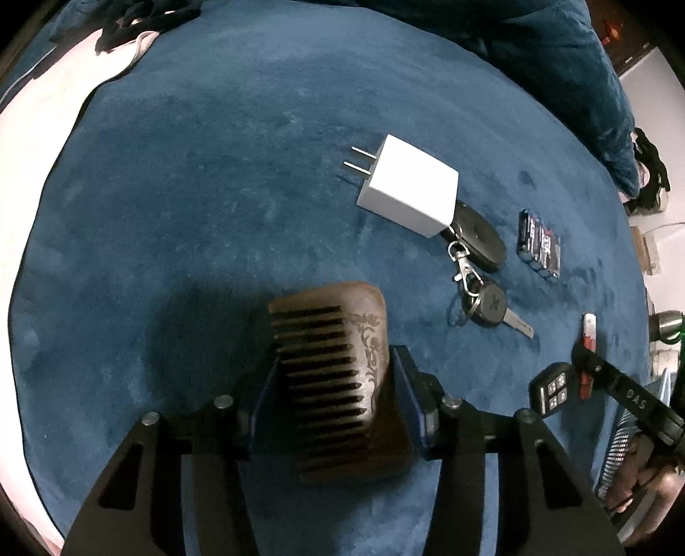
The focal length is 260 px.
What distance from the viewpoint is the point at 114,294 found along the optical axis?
3.52 inches

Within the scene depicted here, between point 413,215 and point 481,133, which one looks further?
point 481,133

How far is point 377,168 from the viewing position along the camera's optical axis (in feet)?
0.378

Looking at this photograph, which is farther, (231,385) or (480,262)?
(480,262)

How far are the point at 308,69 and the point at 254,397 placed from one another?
0.234 metres

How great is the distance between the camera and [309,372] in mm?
99

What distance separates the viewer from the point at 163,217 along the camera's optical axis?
0.346ft

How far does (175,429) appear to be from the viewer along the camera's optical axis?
0.064 m

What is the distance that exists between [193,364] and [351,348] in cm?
6.6

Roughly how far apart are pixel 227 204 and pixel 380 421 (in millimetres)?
122

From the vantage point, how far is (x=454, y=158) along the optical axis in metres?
0.171

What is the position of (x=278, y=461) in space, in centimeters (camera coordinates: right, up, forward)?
(-2.6, -7.4, 9.2)

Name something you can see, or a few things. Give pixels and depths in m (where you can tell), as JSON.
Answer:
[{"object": "white plug charger", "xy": [409, 186], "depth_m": 0.117}, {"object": "battery pack", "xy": [539, 246], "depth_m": 0.165}, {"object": "lighter", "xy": [588, 338]}, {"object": "brown wooden comb", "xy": [338, 363], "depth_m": 0.103}, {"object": "black remote", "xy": [552, 387], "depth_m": 0.126}, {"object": "blue cloth", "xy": [192, 192], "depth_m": 0.113}]

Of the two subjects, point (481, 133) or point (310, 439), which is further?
point (481, 133)

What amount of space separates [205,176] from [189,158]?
19 mm

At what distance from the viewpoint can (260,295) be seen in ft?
0.359

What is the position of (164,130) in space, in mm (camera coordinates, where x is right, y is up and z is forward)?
(-112, 99, 118)

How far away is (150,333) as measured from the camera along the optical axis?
91 mm
